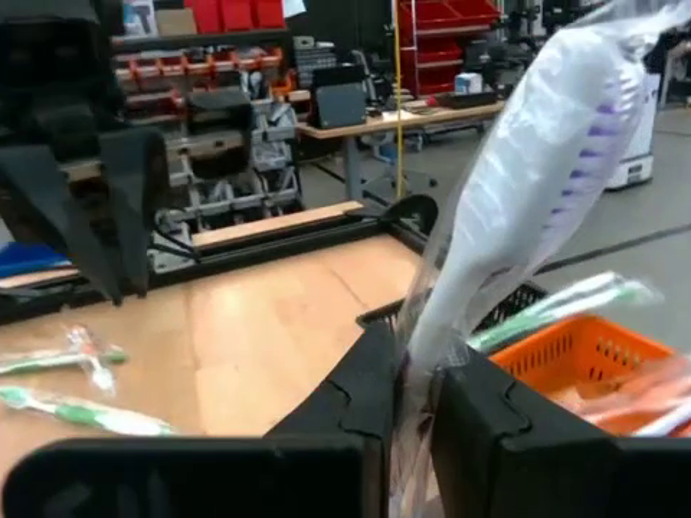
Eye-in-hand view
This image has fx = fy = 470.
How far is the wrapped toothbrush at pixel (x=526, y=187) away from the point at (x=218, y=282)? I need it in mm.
roughly 572 millimetres
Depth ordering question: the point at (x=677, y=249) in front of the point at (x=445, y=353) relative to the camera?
no
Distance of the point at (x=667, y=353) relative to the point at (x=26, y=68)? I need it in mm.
roughly 393 millimetres
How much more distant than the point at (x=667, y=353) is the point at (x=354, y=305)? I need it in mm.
roughly 215 millimetres
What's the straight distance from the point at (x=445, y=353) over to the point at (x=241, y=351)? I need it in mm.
roughly 399 millimetres
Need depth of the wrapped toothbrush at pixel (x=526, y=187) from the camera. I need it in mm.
roughly 70 millimetres
